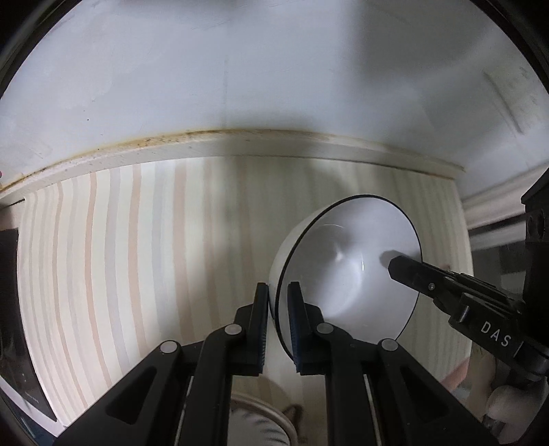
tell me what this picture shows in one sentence a black gripper is near a round white object with a dark rim, above a striped surface that meets a pale wall along a stained ledge.
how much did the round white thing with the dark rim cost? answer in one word unknown
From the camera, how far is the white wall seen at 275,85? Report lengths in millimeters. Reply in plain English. Estimated at 166 mm.
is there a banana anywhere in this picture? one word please no
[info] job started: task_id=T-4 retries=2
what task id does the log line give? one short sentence the task id is T-4.
